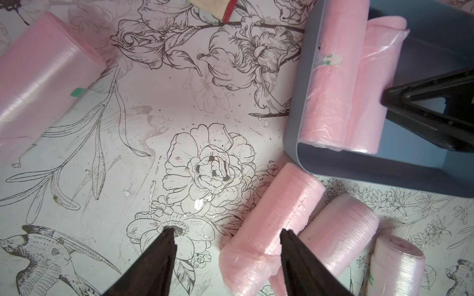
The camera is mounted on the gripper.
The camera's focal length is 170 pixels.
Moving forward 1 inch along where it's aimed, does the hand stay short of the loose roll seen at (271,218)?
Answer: yes
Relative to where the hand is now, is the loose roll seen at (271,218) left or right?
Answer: right
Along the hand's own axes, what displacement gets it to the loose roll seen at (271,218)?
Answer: 4.3 cm to the right, 5.0 cm down and 5.7 cm forward
